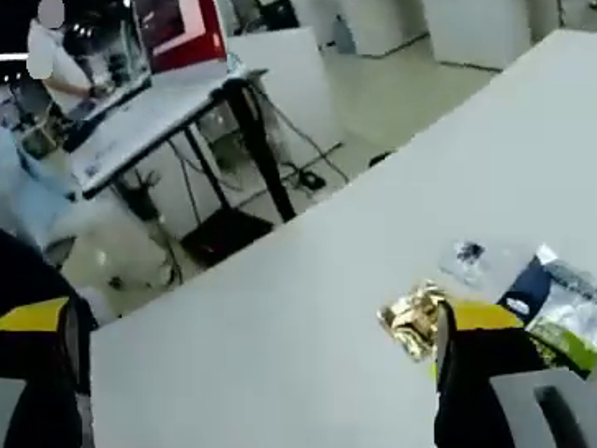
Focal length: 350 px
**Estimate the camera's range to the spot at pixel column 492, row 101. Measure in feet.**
1.7

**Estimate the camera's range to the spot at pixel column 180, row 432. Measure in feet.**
0.9

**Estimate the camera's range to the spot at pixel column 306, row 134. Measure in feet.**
6.6

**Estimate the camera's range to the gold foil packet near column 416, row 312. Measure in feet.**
1.0

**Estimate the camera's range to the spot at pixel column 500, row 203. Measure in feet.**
1.2

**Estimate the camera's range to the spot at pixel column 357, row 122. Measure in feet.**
7.6

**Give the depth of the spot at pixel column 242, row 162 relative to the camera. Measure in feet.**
7.4

